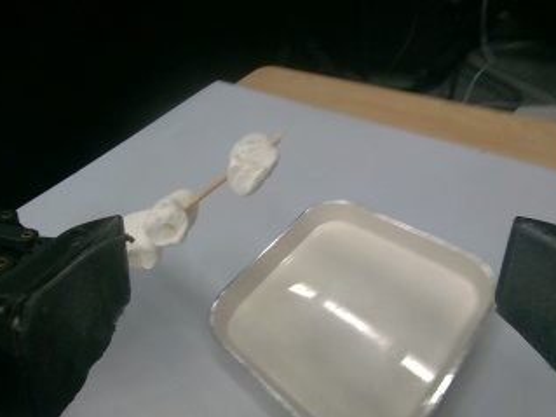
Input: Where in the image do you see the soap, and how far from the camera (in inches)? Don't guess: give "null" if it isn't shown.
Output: null
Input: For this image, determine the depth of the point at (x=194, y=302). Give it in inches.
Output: From the lens, the point at (x=194, y=302) is about 11.7 inches away.
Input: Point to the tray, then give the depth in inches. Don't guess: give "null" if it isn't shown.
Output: (x=391, y=332), 9.6 inches
